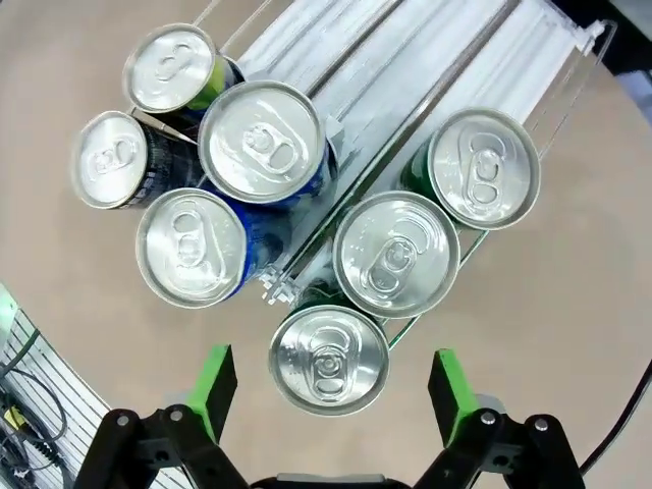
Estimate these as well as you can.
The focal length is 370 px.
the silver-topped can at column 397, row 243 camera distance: 14.4 centimetres
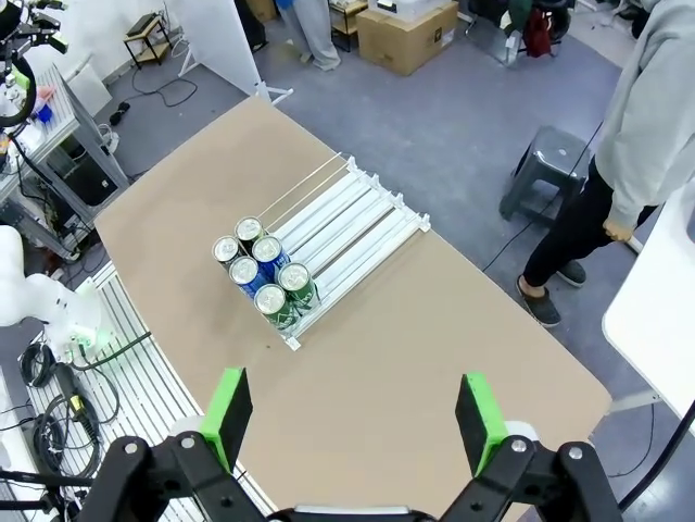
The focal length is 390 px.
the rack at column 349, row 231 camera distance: 81.9 centimetres
